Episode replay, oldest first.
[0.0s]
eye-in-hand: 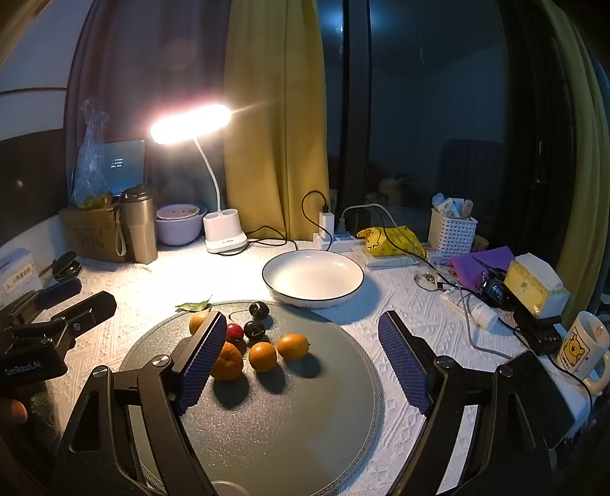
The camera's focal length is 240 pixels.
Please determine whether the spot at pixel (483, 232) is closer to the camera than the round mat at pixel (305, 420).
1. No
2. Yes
1. No
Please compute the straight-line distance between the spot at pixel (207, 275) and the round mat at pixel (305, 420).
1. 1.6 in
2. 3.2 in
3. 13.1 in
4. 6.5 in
3. 13.1 in
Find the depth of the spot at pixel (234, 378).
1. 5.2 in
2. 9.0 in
2. 9.0 in
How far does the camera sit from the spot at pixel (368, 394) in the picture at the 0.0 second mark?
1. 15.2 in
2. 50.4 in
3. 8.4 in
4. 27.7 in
3. 8.4 in
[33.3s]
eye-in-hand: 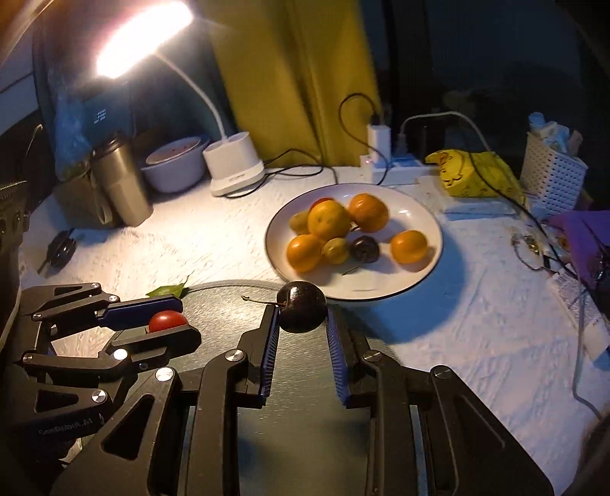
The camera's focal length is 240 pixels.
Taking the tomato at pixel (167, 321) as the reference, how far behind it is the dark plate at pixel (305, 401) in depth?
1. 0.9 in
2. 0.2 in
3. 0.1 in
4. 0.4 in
1. 0.9 in
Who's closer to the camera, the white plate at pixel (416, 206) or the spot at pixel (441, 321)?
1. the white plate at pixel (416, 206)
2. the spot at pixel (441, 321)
2. the spot at pixel (441, 321)
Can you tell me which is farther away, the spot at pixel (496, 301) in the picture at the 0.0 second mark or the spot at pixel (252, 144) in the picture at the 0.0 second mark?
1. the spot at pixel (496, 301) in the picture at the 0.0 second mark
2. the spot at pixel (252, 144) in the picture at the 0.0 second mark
2. the spot at pixel (252, 144) in the picture at the 0.0 second mark
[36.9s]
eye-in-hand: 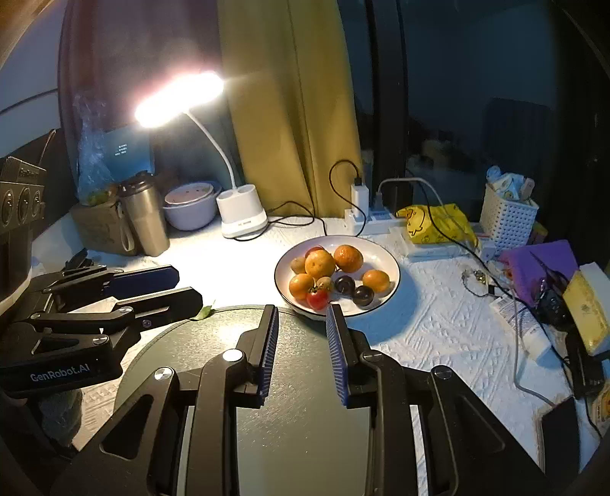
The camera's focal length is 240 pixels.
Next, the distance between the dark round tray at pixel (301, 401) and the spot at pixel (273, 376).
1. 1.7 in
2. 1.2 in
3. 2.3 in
1. 1.7 in
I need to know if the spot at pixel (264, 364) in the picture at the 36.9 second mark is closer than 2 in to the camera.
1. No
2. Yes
1. No
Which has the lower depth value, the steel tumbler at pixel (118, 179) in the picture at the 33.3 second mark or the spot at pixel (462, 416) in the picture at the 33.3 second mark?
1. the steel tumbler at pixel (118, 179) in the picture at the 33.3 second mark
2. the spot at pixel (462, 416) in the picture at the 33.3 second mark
2. the spot at pixel (462, 416) in the picture at the 33.3 second mark
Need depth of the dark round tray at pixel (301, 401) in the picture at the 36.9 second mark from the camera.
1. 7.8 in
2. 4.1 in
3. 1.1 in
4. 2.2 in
1. 7.8 in
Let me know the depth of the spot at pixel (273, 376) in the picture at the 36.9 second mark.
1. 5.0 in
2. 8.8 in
2. 8.8 in
